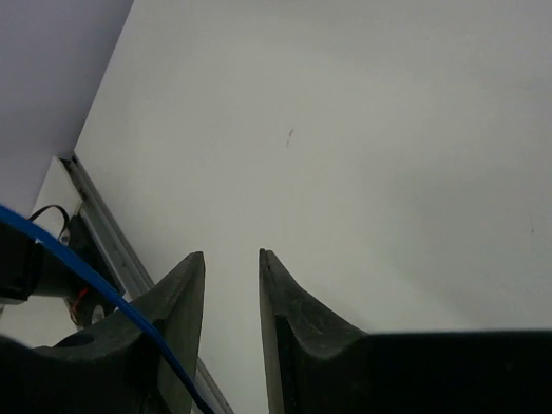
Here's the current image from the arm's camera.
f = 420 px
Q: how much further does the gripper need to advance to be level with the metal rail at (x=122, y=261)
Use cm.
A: Around 16.7 centimetres to go.
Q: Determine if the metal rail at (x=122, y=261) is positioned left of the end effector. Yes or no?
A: Yes.
